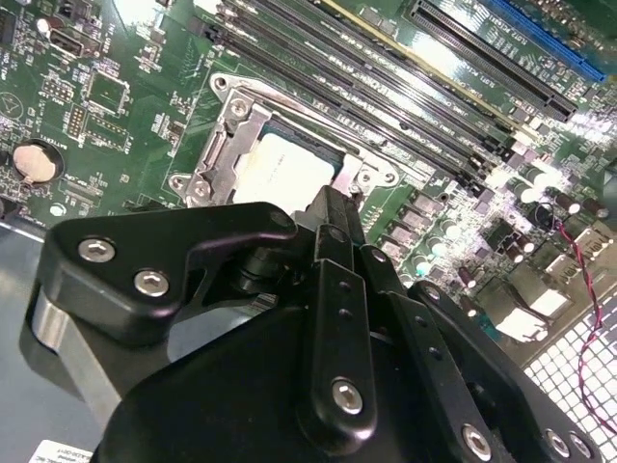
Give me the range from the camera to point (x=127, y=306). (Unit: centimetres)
6.4 cm

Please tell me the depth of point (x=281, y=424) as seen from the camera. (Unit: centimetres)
6.1 cm

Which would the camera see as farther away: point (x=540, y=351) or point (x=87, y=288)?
Point (x=540, y=351)

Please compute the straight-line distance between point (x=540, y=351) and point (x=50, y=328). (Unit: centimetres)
23.0 cm

